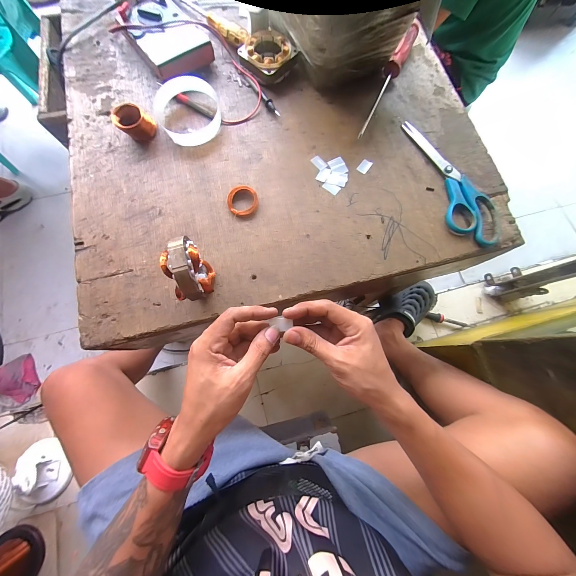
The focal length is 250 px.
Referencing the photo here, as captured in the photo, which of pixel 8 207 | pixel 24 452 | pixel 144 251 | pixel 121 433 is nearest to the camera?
pixel 144 251

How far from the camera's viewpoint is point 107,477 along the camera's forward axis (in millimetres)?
374

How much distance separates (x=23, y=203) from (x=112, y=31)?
1003mm

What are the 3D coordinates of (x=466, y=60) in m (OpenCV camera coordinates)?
(0.590, -0.751, 0.810)

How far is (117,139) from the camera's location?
0.38 meters

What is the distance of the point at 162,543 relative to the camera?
245 mm

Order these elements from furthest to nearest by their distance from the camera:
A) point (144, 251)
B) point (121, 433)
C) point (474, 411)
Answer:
1. point (121, 433)
2. point (474, 411)
3. point (144, 251)

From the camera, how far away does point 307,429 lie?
1.663 ft

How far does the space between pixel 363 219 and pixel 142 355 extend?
1.918 ft

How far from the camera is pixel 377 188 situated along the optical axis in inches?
14.84

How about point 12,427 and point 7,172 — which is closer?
point 12,427

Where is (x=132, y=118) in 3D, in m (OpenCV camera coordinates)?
(-0.229, -0.248, 0.361)

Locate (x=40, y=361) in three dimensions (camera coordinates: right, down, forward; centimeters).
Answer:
(-93.5, 27.9, 92.9)

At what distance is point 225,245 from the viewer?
0.35 metres

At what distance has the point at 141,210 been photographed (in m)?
0.35

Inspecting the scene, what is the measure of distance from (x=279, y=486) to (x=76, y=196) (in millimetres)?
503

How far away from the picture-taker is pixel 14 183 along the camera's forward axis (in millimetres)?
990

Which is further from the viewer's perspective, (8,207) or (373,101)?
(8,207)

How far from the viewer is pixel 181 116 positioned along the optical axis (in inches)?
15.75

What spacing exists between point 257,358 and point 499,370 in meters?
0.44

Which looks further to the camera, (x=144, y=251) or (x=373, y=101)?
(x=373, y=101)

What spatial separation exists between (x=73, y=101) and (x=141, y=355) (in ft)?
1.65

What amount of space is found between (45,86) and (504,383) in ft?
3.77
